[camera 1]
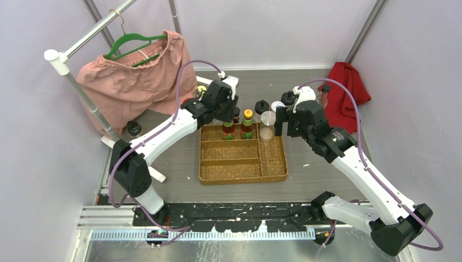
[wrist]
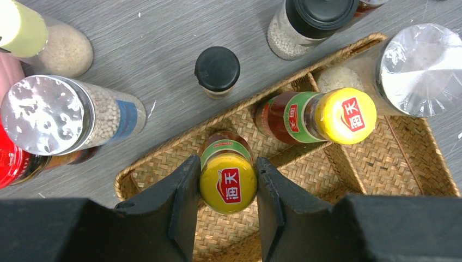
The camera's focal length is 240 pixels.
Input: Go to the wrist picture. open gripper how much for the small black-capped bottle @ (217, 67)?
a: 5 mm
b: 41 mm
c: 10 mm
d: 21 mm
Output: b
